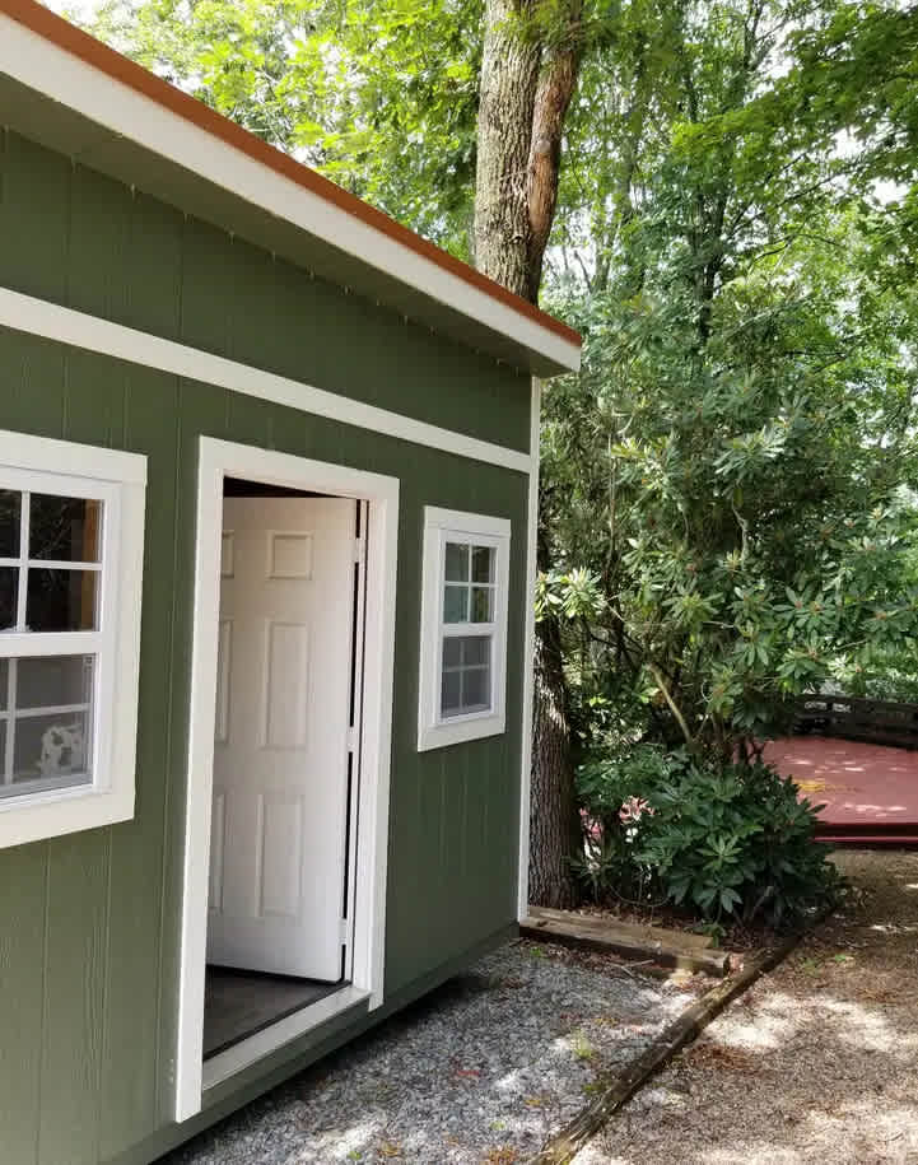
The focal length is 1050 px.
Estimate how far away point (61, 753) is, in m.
3.055
